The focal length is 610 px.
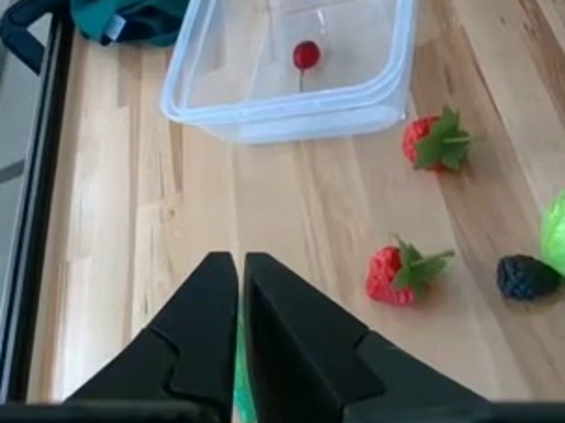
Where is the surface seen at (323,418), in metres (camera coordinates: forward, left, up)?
(0.065, -0.004, -0.022)

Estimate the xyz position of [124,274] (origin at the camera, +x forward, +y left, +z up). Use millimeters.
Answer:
(448, 121, -48)

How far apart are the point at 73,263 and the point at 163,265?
0.304 feet

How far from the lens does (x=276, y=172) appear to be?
429 mm

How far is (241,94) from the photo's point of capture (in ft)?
1.586

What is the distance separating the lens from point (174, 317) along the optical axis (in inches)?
3.03

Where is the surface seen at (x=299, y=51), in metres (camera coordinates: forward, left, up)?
(0.454, -0.011, 0.120)

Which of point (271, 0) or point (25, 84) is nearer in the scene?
point (271, 0)

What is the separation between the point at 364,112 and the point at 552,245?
0.136 m

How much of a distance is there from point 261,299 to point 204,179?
0.374m

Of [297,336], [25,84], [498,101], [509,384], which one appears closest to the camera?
[297,336]

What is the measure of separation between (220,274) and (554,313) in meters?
0.267

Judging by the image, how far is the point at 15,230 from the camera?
502 mm

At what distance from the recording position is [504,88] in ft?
1.261

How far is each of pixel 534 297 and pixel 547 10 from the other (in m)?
0.193

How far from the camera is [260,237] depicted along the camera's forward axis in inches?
16.17

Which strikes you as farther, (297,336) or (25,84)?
(25,84)

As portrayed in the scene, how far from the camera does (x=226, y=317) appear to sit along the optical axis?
0.078 m

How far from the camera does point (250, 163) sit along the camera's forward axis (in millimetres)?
445

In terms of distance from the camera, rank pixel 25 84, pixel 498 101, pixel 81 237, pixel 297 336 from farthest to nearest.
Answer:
1. pixel 25 84
2. pixel 81 237
3. pixel 498 101
4. pixel 297 336

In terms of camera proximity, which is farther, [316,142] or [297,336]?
[316,142]

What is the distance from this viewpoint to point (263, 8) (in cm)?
52.0
